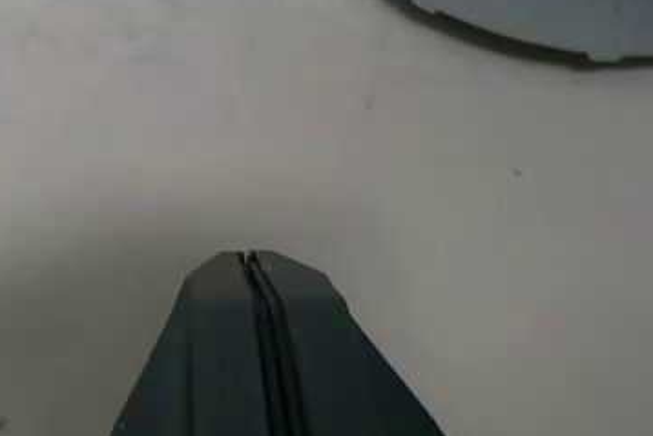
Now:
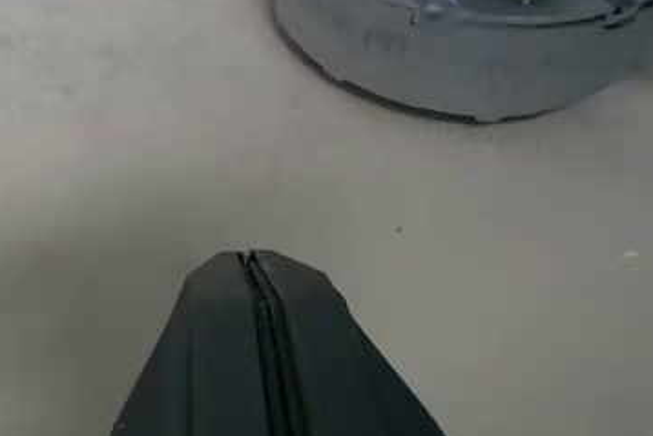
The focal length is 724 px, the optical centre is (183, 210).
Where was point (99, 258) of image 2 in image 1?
[151, 192]
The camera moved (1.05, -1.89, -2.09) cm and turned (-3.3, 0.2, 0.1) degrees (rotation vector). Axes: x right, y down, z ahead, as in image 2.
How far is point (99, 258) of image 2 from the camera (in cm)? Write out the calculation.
In image 1: (151, 192)
Lens distortion: small
With the camera's turn undone = (151, 192) rotated by (3.3, -0.2, -0.1) degrees = (148, 150)
Disparity in y = 150 - 258 = -108 px
Pixels from centre = 150 - 210 = -60 px
Depth = (focal length × move down - pixels from centre × move ahead) / disparity = (724 × (-1.89) - (-60) × (-2.09)) / (-108) = (-1368.36 - 125.4) / (-108) = -1493.76 / (-108) = 13.8 cm
